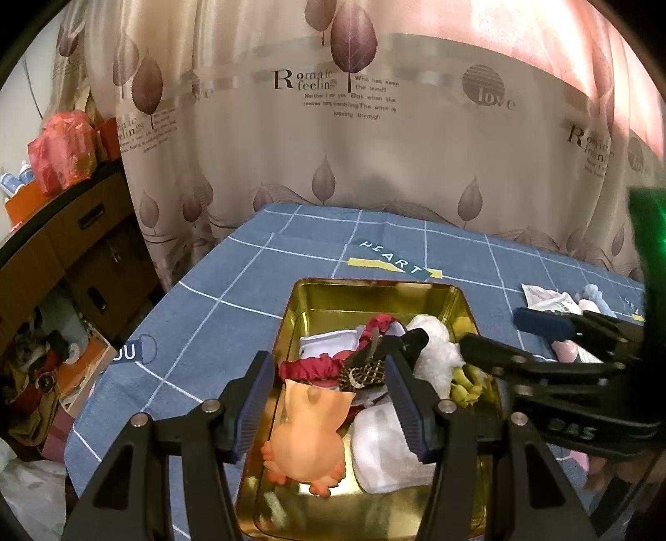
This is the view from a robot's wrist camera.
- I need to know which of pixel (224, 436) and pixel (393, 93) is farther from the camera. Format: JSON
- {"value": "pixel (393, 93)"}
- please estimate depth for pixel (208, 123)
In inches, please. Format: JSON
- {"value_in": 15.1}
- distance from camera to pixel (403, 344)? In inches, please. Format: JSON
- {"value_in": 6.9}
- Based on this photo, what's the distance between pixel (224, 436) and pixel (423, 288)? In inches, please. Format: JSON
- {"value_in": 9.1}
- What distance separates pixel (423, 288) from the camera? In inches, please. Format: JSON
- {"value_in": 9.9}
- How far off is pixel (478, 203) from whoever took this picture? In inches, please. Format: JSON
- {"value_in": 15.9}
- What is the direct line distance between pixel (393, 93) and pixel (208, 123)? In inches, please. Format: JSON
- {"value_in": 13.5}
